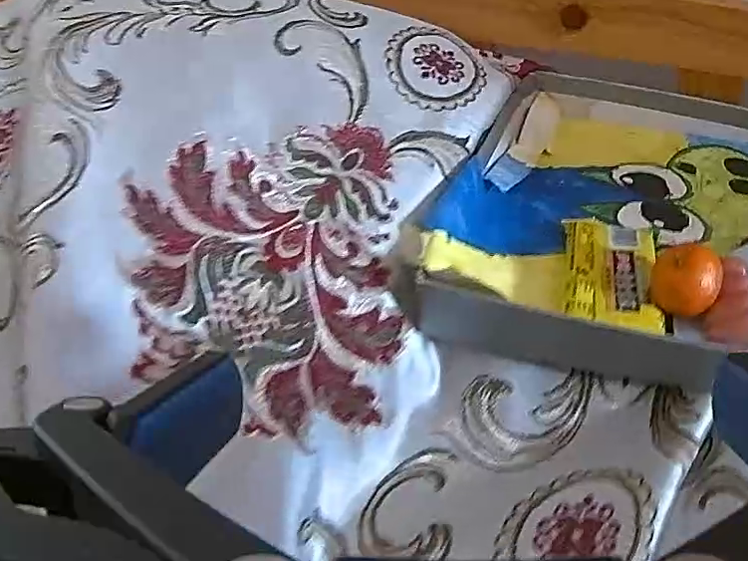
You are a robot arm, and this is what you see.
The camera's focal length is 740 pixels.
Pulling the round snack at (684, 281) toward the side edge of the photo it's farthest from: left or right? Left.
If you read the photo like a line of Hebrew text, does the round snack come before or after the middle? Before.
